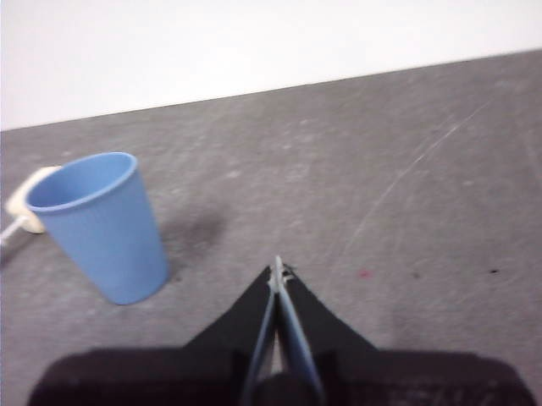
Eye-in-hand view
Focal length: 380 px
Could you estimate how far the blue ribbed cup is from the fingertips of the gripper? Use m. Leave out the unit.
0.179
